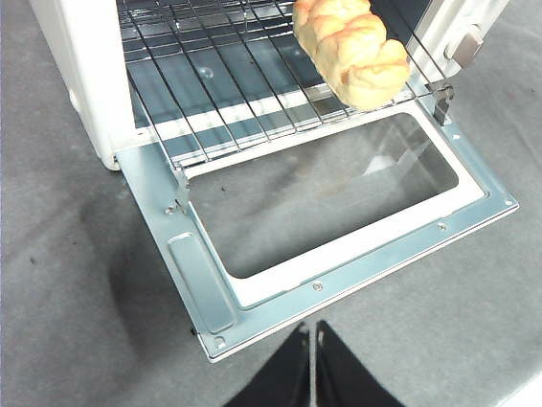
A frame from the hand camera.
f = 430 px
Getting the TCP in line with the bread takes 35 millimeters right and 72 millimeters up.
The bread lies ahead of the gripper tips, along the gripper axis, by 235 millimeters.
